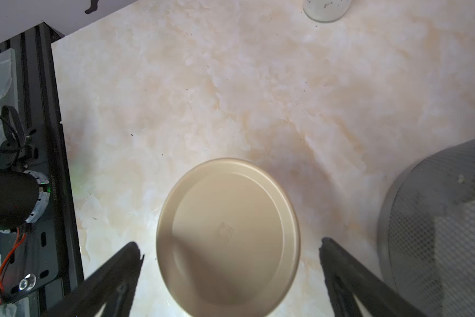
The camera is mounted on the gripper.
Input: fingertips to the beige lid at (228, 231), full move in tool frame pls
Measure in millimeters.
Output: left: 2, then up: 5, then forward: 7
